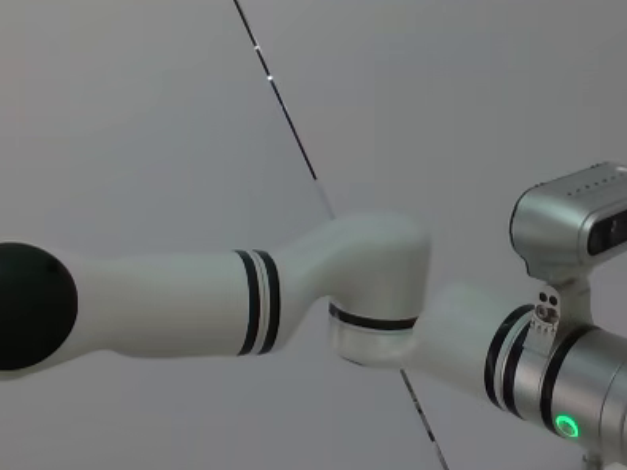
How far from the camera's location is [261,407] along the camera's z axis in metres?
0.87

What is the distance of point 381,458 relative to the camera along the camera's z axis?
2.868 feet

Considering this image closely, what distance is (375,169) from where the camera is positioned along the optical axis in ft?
2.89

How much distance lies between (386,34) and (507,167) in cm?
16.8

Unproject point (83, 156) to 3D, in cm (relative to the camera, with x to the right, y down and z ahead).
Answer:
(-20.1, -7.0, 86.1)

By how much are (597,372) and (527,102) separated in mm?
439

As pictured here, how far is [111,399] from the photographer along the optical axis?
87.0 cm

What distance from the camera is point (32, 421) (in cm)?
86.6

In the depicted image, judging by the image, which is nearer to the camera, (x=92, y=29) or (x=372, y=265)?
(x=372, y=265)

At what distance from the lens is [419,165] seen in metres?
0.88

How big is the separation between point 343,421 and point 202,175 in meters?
0.26

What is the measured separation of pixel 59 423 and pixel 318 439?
8.82 inches

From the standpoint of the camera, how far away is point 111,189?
86.0cm

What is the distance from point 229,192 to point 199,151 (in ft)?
0.15

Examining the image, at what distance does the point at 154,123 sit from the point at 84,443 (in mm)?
285

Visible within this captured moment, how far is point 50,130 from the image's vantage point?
2.825ft

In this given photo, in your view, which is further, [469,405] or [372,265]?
[469,405]

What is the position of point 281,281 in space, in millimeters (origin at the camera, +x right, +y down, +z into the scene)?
(-18, 26, 545)

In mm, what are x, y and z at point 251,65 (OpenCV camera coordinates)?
(-56, -154, 874)

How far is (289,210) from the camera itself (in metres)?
0.87
